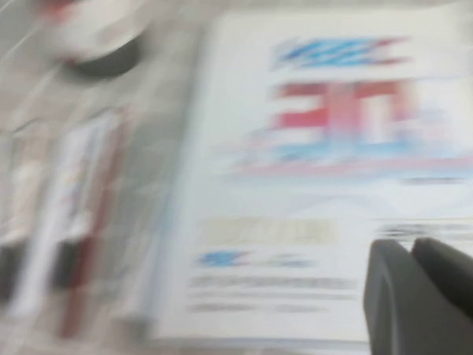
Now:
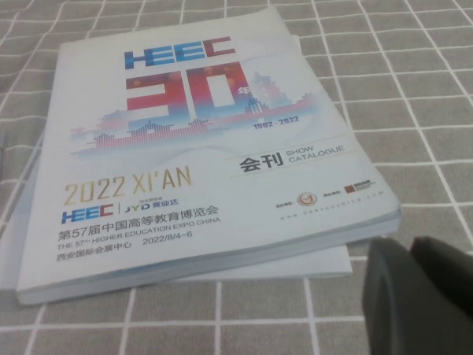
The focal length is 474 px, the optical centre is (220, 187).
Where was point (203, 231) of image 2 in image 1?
[341, 309]
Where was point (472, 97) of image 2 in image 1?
out of view
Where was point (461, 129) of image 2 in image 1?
out of view
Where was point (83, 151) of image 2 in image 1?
[223, 179]
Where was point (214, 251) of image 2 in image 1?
[351, 338]
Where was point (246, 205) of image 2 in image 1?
hidden
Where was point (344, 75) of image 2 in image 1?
out of view
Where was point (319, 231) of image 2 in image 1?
hidden
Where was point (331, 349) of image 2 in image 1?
out of view
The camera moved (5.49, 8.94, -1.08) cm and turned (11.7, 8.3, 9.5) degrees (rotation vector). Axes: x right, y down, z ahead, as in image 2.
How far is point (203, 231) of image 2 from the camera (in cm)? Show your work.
Same point in image 1: (341, 309)
Lens distortion: small
With the camera's turn undone = (341, 309) rotated by (-11.7, -8.3, -9.5) degrees = (303, 396)
Shift in y = 396 - 231 = 165 px
Pixels from centre = 396 - 187 = 209 px
Depth = (focal length * move down - pixels from centre * move ahead) / shift = (474 * 8.94 - 209 * (-1.08)) / 165 = (4237.56 - (-225.72)) / 165 = 4463.28 / 165 = 27.1 cm
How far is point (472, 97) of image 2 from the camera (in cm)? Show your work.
Same point in image 1: out of view, so can't triangulate
Depth by eye ~ 37.3 cm
